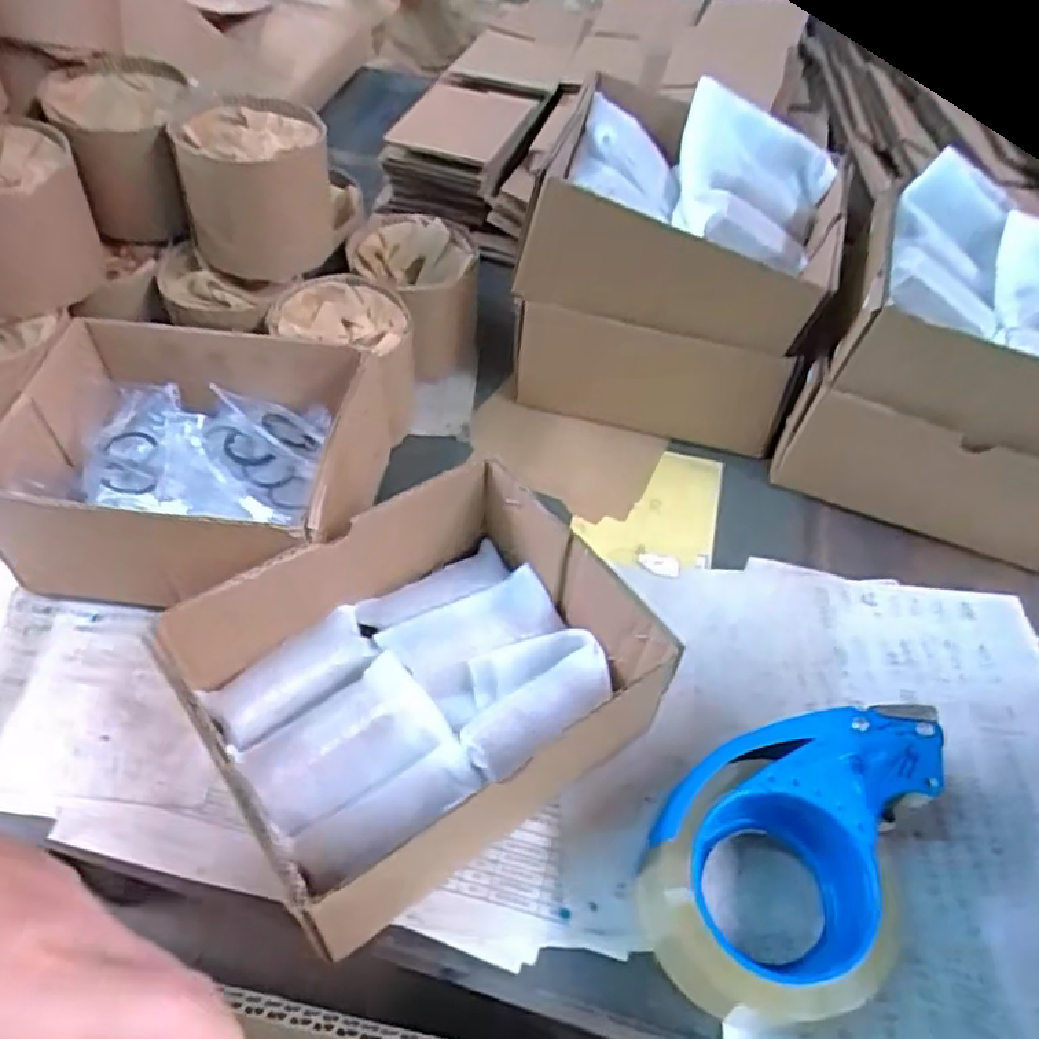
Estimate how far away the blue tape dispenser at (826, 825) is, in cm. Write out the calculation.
Edge pixels: (790, 718), (790, 1024)
Physical size ≈ 14.4 cm
Size in pixels = 1024 - 718 = 306 px
Focal length ≈ 840 px
Depth = focal length * physical size / size in pixels = 840 * 14.4 / 306 = 39.5 cm
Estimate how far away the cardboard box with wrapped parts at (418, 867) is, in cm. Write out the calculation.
Edge pixels: (235, 804), (605, 560)
Physical size ≈ 22.0 cm
Size in pixels = sqrt((605 - 235)^2 + (804 - 560)^2) = 443 px
Depth = focal length * physical size / size in pixels = 840 * 22.0 / 443 = 41.7 cm
